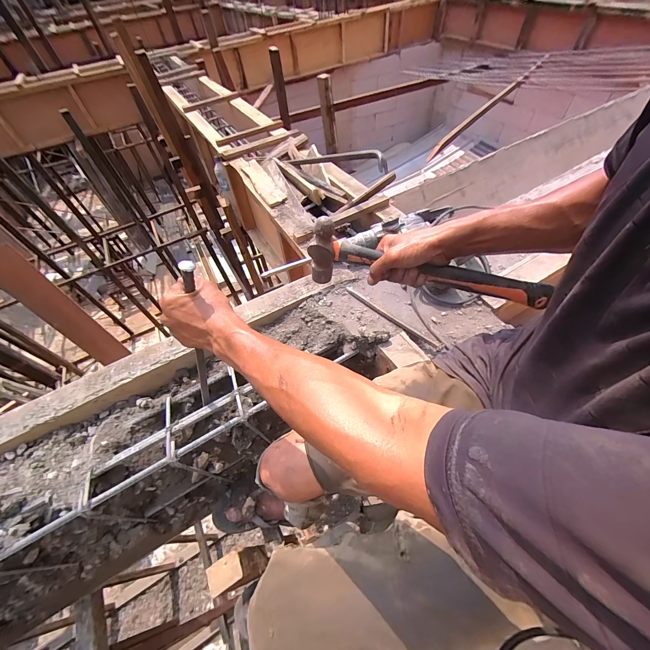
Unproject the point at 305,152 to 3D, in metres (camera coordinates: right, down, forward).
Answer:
(-0.075, -0.676, 1.102)

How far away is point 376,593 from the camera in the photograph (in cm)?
30.0

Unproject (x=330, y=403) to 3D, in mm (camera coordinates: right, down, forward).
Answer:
(5, 60, 217)

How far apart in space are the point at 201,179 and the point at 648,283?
2005mm

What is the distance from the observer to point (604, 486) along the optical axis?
105 millimetres

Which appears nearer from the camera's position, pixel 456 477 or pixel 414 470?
pixel 456 477

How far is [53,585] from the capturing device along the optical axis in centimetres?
58.2

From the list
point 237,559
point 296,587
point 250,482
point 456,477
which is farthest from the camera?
point 250,482

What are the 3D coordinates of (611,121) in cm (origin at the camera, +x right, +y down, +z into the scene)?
(126.3, -89.8, 124.0)

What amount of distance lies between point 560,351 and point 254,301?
0.59 meters

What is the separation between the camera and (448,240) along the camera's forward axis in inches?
15.25

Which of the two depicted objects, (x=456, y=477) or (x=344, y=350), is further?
(x=344, y=350)

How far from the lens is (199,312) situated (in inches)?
14.04

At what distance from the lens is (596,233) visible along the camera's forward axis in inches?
8.31

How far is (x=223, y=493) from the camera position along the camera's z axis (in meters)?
0.76

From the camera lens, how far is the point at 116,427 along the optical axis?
22.79 inches

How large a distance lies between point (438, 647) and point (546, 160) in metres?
1.62

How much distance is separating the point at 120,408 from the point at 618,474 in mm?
742

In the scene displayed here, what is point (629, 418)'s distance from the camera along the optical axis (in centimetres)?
16.4

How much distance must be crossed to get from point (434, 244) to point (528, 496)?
0.34 m

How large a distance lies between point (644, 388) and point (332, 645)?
36.9cm

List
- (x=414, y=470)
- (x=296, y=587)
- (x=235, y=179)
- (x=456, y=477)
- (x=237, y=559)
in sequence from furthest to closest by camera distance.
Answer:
(x=235, y=179)
(x=237, y=559)
(x=296, y=587)
(x=414, y=470)
(x=456, y=477)

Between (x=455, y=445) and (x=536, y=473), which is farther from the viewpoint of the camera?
(x=455, y=445)
